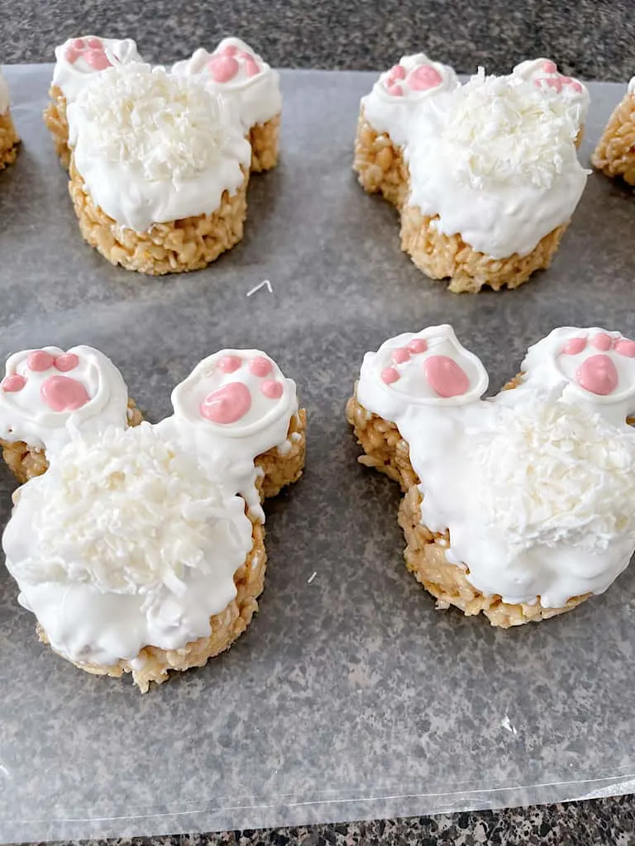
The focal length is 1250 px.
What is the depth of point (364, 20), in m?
0.614
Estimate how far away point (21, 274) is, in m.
0.487
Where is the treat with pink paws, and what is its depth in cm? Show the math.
Position in the image: (475, 167)
Opposite edges: (390, 68), (551, 259)
Span in pixels = √((551 − 390)² + (259 − 68)²) = 250 px
Physical span ≈ 9.5 cm
Distance = focal length × physical span ÷ span in pixels = 1250 × 9.5 ÷ 250 = 47.5 cm
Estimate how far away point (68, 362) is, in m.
0.419
